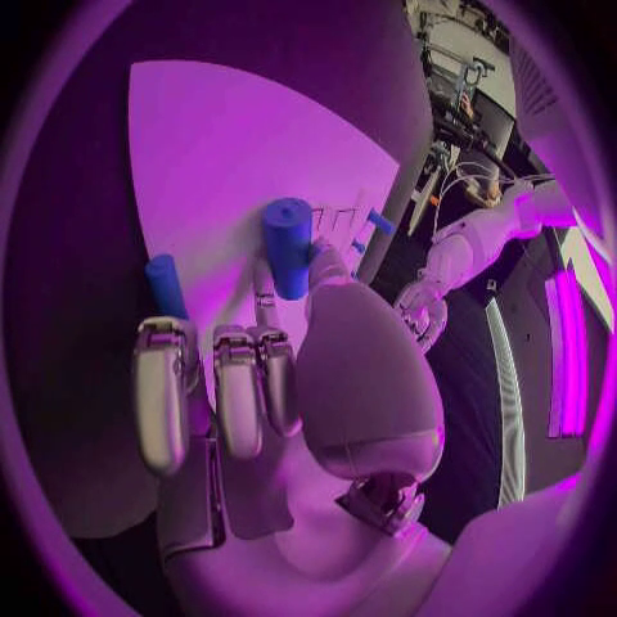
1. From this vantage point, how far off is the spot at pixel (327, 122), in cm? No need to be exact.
~10 centimetres
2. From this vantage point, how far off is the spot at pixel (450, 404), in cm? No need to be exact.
~98 centimetres
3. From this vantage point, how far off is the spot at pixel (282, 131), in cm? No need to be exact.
~9 centimetres
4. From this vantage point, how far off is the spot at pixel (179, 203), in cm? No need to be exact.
~7 centimetres
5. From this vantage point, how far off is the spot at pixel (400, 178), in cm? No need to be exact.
~32 centimetres
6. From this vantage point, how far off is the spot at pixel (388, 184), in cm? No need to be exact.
~28 centimetres
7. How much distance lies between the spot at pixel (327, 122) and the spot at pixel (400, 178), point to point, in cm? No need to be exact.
~33 centimetres
